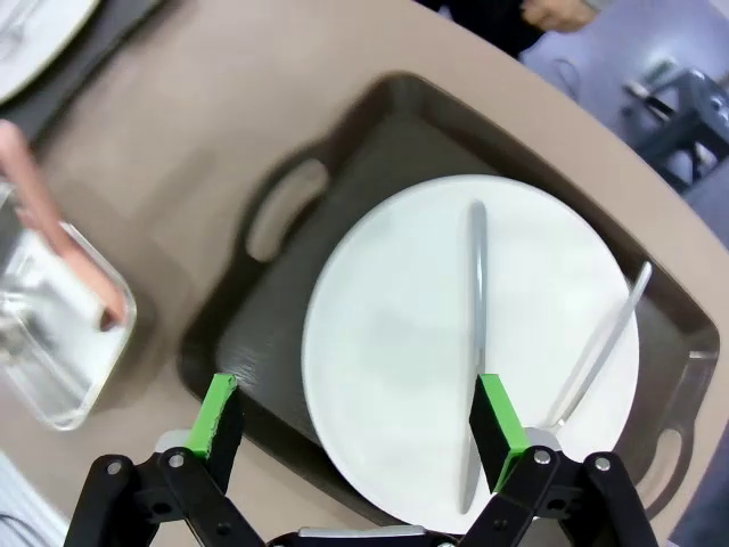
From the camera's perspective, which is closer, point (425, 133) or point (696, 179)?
point (425, 133)

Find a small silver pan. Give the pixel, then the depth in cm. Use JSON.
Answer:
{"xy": [46, 331], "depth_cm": 28.3}

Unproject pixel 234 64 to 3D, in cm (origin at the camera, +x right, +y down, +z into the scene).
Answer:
(-11.9, -19.5, 32.6)

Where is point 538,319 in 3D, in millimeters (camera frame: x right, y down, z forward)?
(128, 29, 290)

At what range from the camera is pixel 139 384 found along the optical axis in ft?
0.929

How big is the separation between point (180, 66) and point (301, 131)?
144mm

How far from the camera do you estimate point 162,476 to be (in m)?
0.088

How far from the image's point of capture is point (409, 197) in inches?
11.39

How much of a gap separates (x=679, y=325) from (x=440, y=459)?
0.838ft

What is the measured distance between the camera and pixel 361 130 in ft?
1.020

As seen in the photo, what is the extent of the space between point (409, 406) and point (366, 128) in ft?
0.699

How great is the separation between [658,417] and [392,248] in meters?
0.284

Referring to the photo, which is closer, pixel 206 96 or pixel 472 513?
pixel 472 513

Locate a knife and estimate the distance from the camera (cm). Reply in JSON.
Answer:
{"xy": [475, 331], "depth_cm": 28.7}

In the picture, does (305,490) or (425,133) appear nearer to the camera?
(305,490)

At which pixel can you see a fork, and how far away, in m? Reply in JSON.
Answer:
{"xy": [607, 344], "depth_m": 0.283}

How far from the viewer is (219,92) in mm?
321

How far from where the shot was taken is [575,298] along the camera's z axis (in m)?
0.291

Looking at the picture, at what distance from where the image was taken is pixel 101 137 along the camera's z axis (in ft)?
1.017

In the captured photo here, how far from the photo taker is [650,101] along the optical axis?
1.191 m
